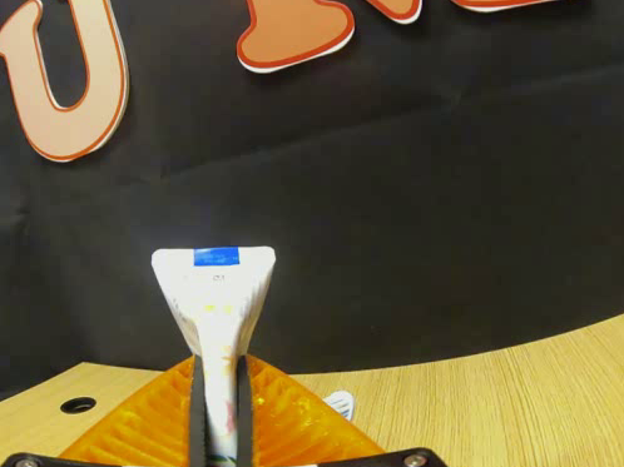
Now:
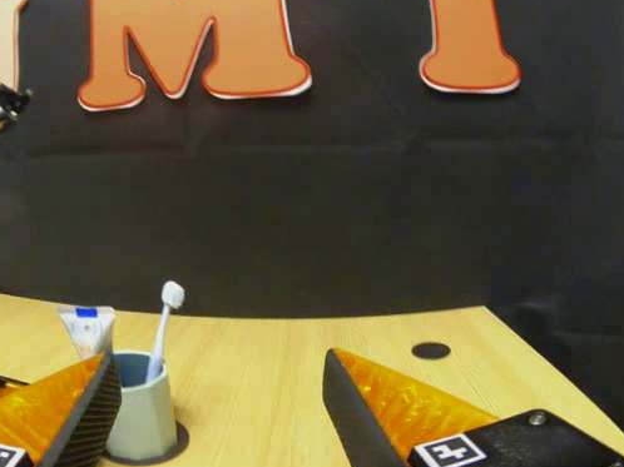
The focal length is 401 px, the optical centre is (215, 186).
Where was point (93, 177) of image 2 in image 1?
[298, 182]
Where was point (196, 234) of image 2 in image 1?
[494, 244]
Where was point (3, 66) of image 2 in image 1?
[97, 48]
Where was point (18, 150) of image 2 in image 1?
[146, 169]
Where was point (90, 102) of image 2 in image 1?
[260, 59]
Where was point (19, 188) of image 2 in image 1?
[164, 223]
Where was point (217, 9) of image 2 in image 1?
out of view
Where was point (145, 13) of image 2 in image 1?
out of view
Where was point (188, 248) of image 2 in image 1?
[483, 269]
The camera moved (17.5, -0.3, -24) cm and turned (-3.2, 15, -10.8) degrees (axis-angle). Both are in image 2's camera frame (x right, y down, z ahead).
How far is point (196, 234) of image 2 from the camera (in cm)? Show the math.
Same point in image 1: (494, 244)
Lens distortion: too large to triangulate
Depth ≈ 57.9 cm
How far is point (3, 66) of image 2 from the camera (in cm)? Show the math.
Same point in image 1: (97, 48)
Lens distortion: too large to triangulate
Depth ≈ 63.9 cm
